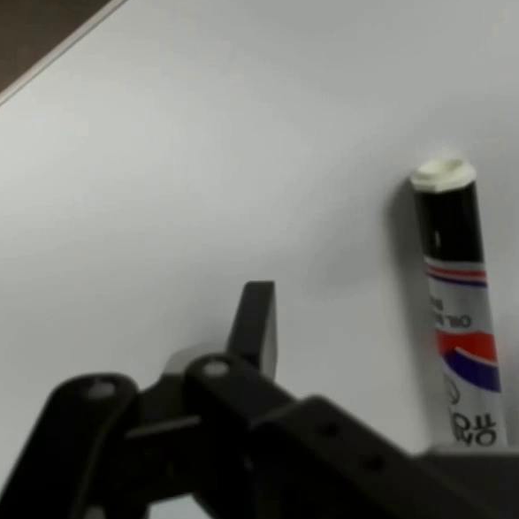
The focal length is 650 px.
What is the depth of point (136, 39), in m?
0.16
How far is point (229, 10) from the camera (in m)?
0.16
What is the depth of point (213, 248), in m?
0.18
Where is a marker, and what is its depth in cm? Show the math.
Position in the image: (445, 194)
Edges: (431, 307), (488, 301)
Apparent span = √((488 − 431)² + (307 − 301)²) = 57 px
True span ≈ 1.5 cm
Depth = focal length × true span ÷ apparent span = 650 × 1.5 ÷ 57 = 17.1 cm
